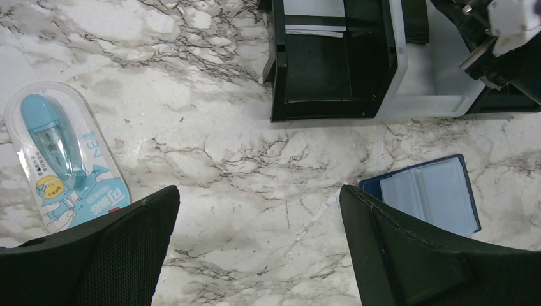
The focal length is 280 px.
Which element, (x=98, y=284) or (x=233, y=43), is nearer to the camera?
(x=98, y=284)

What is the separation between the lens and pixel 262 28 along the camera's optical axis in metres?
0.325

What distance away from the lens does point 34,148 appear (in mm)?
263

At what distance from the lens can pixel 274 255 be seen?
1.006ft

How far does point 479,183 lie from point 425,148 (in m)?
0.093

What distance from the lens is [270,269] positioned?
30.5cm

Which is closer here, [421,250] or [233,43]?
[421,250]

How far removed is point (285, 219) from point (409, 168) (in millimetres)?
170

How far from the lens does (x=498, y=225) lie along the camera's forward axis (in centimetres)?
36.8

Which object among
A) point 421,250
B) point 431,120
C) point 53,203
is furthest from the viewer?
point 431,120

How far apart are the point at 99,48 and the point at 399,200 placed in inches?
14.46

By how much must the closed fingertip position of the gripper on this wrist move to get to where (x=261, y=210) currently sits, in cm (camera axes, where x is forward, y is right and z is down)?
(15.9, -0.6, 4.2)

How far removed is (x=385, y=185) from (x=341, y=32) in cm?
19.3

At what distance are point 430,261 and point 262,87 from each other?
0.278 m

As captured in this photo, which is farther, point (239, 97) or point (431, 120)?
point (431, 120)

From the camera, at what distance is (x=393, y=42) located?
266 millimetres

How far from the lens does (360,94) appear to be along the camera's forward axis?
316 millimetres

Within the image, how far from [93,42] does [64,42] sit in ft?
0.090

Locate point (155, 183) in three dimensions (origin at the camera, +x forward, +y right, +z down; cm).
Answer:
(28.9, -12.3, 2.9)

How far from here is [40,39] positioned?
27.8 centimetres

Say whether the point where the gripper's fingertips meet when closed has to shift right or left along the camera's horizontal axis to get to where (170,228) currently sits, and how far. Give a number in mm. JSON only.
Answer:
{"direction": "left", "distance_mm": 43}

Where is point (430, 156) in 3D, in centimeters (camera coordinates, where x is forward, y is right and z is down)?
(35.6, 20.3, 0.0)

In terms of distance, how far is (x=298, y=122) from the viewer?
32.4 cm

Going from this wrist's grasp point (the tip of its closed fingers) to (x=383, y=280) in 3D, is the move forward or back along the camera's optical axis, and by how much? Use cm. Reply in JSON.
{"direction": "back", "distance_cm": 5.4}

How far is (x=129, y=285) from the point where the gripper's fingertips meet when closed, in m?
0.074

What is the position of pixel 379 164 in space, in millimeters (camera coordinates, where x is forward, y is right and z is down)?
(341, 132, 9)

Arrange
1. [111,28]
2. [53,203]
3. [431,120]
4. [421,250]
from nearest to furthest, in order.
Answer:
[421,250]
[53,203]
[111,28]
[431,120]
